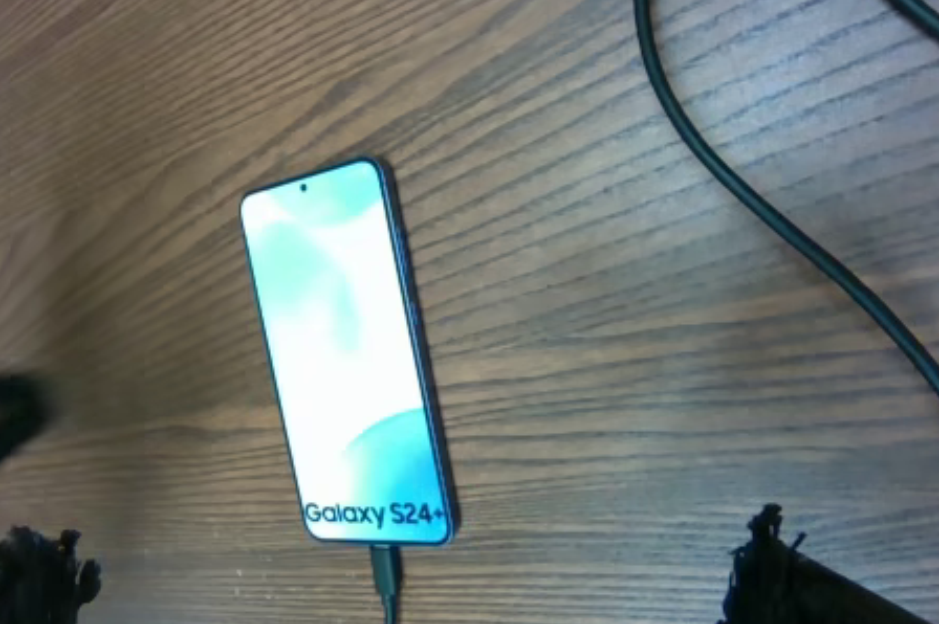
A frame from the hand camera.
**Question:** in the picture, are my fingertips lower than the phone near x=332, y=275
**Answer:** Yes.

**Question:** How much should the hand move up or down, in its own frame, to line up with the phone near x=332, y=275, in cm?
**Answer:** Go 2.8 cm down.

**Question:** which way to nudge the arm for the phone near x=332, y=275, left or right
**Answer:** Pretty sure it's left.

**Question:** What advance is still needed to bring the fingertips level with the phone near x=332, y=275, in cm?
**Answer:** About 19.1 cm, forward only.

